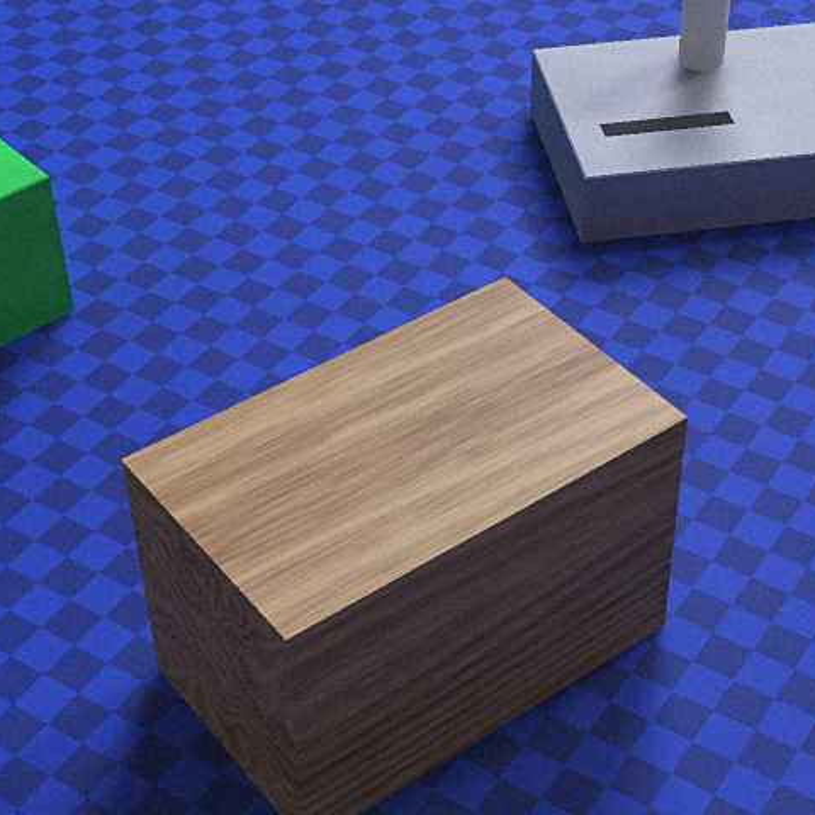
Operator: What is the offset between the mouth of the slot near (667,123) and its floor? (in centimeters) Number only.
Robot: 0.4
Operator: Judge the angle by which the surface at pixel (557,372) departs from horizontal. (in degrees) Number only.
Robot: 0
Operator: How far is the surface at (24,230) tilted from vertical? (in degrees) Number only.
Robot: 0
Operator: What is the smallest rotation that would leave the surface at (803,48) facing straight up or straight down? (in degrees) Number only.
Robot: 0
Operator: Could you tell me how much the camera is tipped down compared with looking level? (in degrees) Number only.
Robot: 41
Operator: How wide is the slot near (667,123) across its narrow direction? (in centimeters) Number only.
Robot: 0.6
